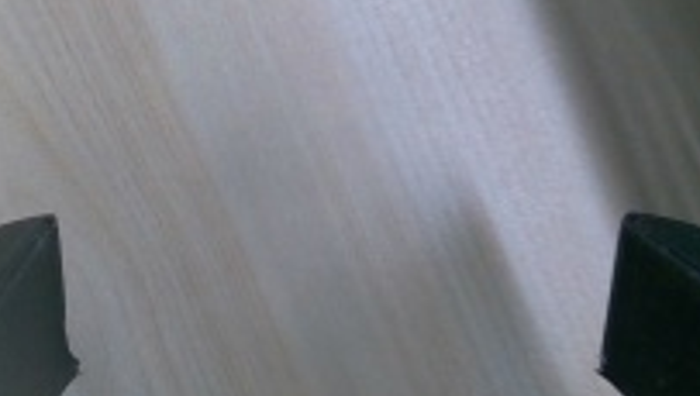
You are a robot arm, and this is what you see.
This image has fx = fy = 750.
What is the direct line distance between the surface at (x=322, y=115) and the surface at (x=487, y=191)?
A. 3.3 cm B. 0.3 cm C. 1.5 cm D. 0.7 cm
A.

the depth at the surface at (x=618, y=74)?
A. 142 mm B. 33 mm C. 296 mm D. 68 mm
A.

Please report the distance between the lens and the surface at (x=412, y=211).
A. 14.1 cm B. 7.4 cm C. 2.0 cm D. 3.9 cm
A.

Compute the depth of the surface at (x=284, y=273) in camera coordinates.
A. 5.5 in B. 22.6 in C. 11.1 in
A.

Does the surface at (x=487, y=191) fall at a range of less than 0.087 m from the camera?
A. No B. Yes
A.

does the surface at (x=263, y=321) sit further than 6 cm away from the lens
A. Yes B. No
A.

